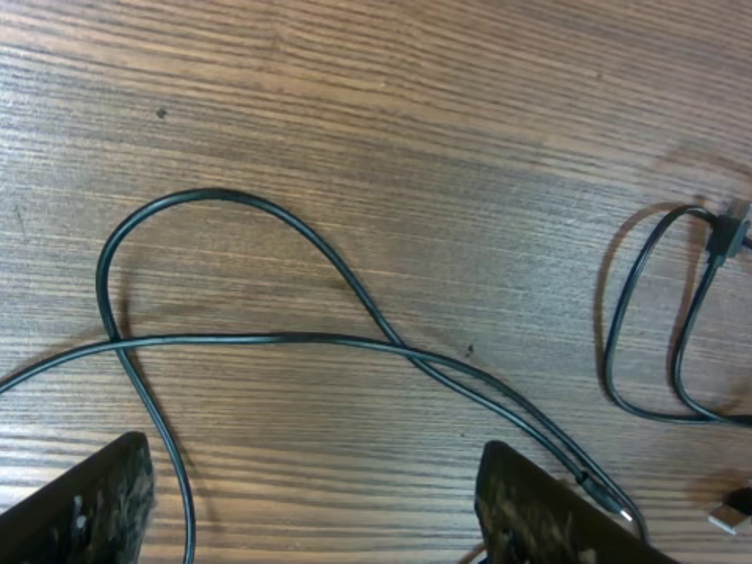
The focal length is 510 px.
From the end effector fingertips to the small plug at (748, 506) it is 0.272 meters.
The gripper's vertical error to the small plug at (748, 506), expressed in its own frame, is 0.137 meters down.
